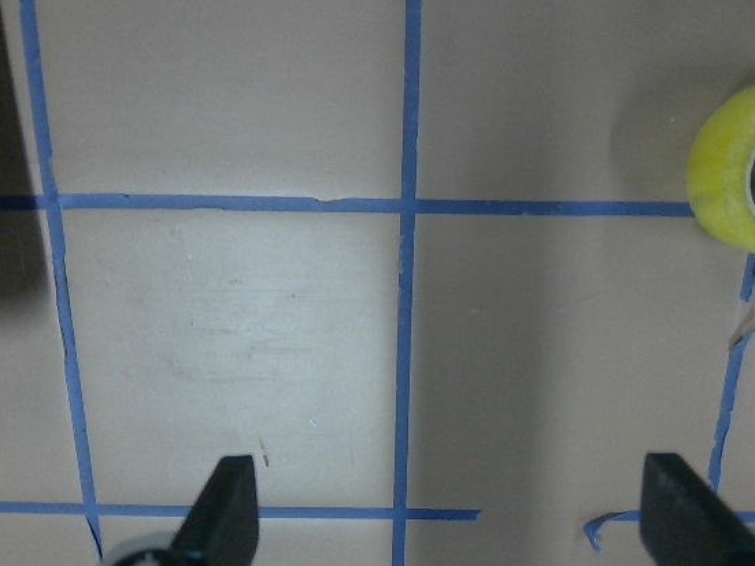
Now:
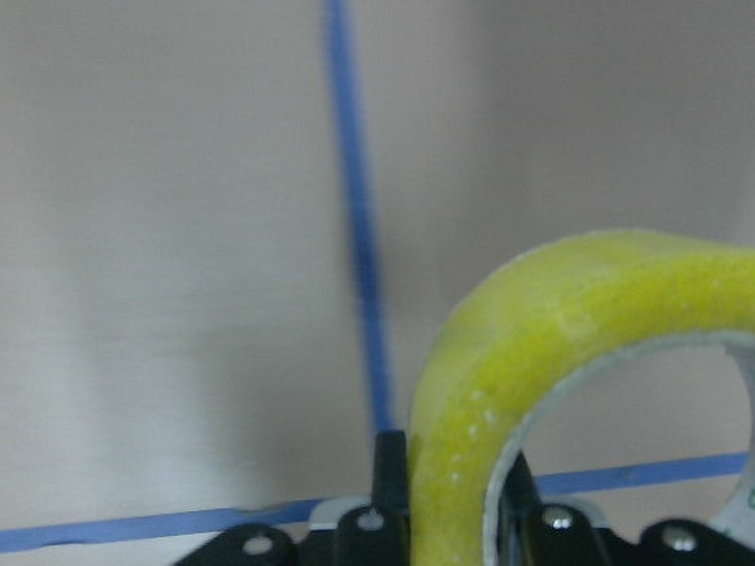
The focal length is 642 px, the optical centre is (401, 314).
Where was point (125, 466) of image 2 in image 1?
[329, 167]
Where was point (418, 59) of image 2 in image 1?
out of view
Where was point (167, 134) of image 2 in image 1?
out of view
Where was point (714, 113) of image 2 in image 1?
out of view
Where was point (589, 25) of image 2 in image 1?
out of view
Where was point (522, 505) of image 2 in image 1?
on the gripper
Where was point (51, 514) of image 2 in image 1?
[284, 192]
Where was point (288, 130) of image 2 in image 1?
out of view
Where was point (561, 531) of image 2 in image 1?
on the gripper
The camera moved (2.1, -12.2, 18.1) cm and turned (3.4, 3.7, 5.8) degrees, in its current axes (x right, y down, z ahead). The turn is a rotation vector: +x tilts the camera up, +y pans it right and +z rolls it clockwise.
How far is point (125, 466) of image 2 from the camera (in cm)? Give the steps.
In image 1: (329, 167)
Lens distortion: small
Without the rotation = (329, 167) rotated by (-3.4, -3.7, -5.8) degrees = (275, 215)
Disparity in y = 215 - 466 = -251 px
Pixels from centre = 215 - 314 = -99 px
Depth = (focal length * move down - pixels from centre * move ahead) / disparity = (642 * (-12.2) - (-99) * 18.1) / (-251) = (-7832.4 - (-1791.9)) / (-251) = -6040.5 / (-251) = 24.1 cm
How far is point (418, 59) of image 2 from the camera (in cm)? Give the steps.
In image 1: out of view, so can't triangulate
Depth ~ 21.7 cm
